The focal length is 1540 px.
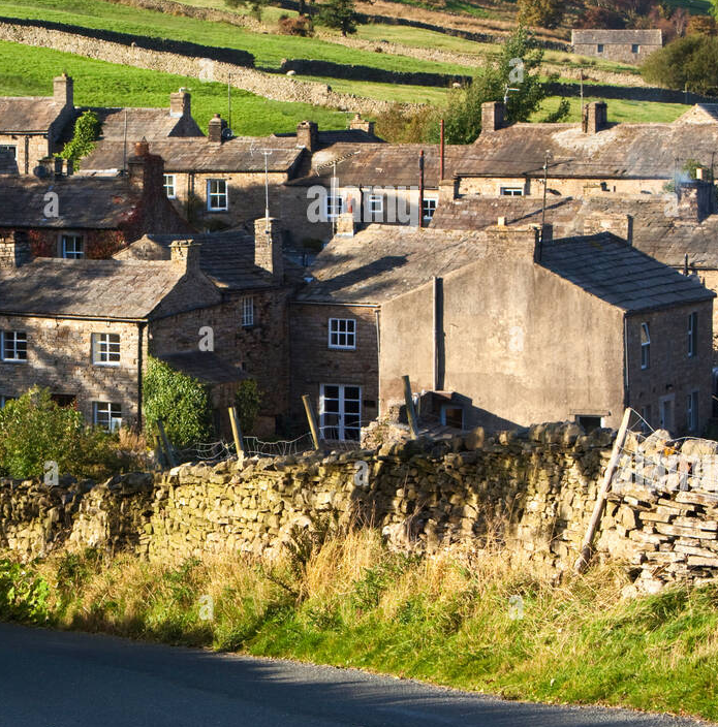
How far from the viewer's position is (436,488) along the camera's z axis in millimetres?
16745

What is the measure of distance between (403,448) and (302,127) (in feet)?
181

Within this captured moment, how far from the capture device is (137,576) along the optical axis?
17944mm

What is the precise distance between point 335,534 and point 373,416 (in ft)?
80.4

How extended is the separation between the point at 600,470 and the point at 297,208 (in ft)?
173

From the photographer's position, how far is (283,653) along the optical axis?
15343 millimetres

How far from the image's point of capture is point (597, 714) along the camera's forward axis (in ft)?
39.5

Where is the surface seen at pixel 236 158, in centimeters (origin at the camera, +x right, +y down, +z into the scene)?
(-551, -918, 6841)

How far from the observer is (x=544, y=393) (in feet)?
117

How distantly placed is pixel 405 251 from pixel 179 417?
10421 mm

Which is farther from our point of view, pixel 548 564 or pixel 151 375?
pixel 151 375

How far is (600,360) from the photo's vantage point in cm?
3504

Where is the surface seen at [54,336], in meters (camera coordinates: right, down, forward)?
(-7.68, -0.70, 38.79)

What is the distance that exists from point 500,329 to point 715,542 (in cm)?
2265

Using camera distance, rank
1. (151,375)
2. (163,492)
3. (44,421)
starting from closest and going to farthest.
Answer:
(163,492)
(44,421)
(151,375)

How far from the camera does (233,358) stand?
1586 inches

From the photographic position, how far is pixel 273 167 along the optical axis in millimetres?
67689

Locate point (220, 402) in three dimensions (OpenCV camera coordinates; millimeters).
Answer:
(-3432, 950, 38266)

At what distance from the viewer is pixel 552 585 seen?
47.4 ft

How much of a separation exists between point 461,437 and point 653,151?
5398 cm

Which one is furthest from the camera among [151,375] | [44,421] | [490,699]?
[151,375]

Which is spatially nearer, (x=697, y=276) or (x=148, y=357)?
(x=148, y=357)

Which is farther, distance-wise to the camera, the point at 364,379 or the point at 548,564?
the point at 364,379
